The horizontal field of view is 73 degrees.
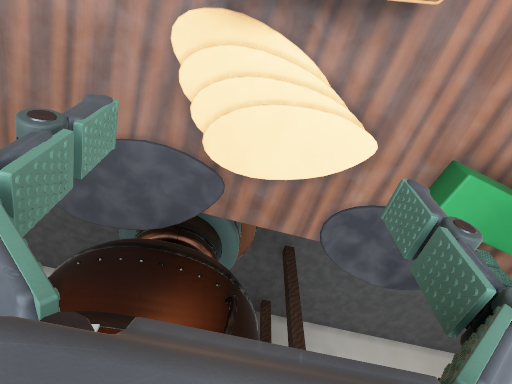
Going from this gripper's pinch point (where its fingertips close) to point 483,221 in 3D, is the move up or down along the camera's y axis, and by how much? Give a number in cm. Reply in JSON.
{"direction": "down", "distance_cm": 5.6}

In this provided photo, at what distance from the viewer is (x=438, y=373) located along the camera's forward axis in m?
1.764

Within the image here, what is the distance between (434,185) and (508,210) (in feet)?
0.326

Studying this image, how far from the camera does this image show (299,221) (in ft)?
1.845

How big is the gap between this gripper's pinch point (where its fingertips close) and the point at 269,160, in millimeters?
314

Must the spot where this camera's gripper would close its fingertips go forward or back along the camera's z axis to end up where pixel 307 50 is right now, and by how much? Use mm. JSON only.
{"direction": "forward", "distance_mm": 261}

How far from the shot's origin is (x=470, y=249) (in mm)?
130

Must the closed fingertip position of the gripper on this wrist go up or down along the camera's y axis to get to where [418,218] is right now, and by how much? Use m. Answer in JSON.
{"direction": "down", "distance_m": 0.026}

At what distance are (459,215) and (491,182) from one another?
62mm

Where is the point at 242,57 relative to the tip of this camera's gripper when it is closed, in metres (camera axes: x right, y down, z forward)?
(-0.019, -0.151, 0.256)

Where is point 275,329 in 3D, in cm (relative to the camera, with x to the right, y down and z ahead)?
(9.6, 67.9, 171.2)

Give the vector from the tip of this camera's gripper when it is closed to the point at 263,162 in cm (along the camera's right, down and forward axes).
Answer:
(0.8, -2.7, 31.4)

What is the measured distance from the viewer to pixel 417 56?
0.432m

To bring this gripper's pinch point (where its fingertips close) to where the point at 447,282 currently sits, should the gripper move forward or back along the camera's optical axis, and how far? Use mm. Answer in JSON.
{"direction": "back", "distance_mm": 44}

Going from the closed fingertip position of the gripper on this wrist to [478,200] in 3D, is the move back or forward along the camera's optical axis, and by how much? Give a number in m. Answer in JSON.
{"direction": "forward", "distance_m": 0.307}

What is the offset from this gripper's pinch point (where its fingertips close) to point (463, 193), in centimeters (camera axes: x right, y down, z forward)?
(28.0, 1.6, 30.2)

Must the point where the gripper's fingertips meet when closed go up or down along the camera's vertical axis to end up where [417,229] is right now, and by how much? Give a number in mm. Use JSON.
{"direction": "down", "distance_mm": 30}

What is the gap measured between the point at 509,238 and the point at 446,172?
137 mm

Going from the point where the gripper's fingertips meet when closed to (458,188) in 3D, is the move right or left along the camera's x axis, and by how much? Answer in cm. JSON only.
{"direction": "right", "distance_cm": 27.2}

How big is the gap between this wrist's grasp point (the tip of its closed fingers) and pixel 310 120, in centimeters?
30.1
